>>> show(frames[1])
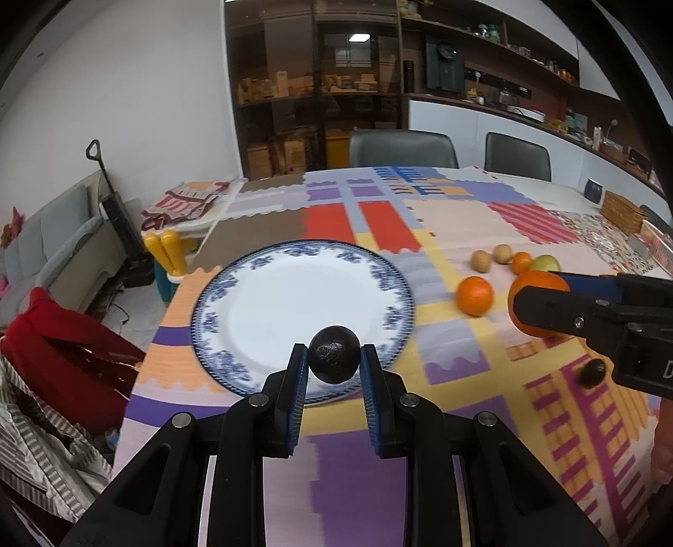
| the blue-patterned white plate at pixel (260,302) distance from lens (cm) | 25.9 |
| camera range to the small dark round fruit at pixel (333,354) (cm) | 11.2 |
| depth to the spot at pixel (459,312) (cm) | 23.9 |
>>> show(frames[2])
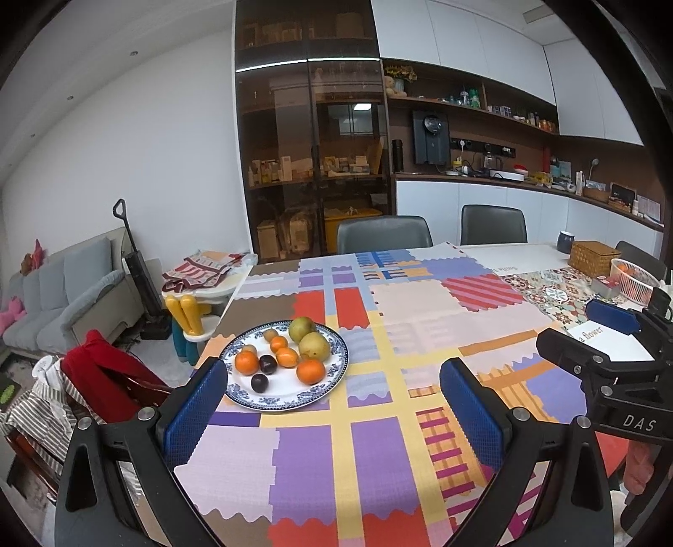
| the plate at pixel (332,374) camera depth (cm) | 36.5 |
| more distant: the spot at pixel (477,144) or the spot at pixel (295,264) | spot at pixel (477,144) |
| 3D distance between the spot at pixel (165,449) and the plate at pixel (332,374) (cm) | 32.3 |
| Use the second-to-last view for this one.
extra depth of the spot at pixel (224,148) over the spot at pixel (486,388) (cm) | 116.9 |
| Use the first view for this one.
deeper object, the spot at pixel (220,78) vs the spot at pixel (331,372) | spot at pixel (220,78) |
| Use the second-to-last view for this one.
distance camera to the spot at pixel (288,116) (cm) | 112.2 |
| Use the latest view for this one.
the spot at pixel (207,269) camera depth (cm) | 147.8 |
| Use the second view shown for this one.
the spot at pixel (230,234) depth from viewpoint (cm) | 173.4 |
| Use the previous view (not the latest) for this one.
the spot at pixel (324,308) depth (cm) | 24.9 |
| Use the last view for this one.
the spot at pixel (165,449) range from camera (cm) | 5.5 |
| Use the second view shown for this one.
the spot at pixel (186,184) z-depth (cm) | 153.6 |
